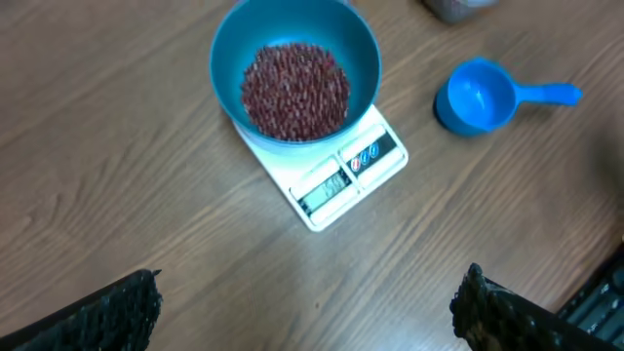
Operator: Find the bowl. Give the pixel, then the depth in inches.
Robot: (226, 49), 13 inches
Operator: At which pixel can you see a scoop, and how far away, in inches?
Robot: (477, 96), 17 inches
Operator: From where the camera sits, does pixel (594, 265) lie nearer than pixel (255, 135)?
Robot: no
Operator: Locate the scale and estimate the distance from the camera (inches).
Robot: (340, 180), 15 inches
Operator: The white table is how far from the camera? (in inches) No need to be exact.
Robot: I can't find the white table in this picture.
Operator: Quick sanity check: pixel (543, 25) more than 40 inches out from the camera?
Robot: no
